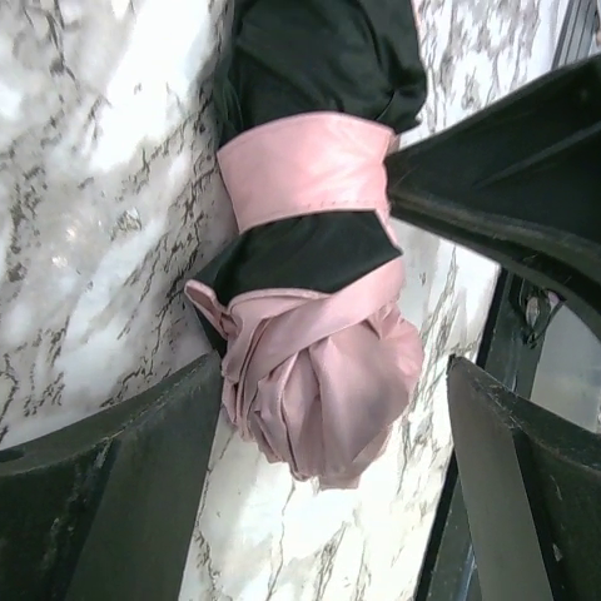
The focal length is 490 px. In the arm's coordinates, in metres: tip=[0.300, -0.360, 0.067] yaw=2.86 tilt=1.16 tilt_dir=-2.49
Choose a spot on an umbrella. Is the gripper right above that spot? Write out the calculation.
Umbrella: at (322, 80)
Where the gripper would land: (334, 368)
Error right in the picture ≈ 0.001 m
Error up in the picture ≈ 0.088 m
Picture right, in the arm's axes = (cos(yaw), sin(yaw)) = (cos(2.86), sin(2.86)) = (-0.961, 0.278)
Picture up, in the arm's axes = (-sin(yaw), cos(yaw)) = (-0.278, -0.961)
Move = error right × picture right + error up × picture up = 0.001 × (-0.961, 0.278) + 0.088 × (-0.278, -0.961) = (-0.025, -0.084) m
Goal = tip + move = (0.300, -0.360) + (-0.025, -0.084) = (0.275, -0.444) m
Distance to move = √((-0.025)² + (-0.084)²) = 0.088 m
Lined up (within 0.02 m)? 0.088 ≥ 0.02, so no
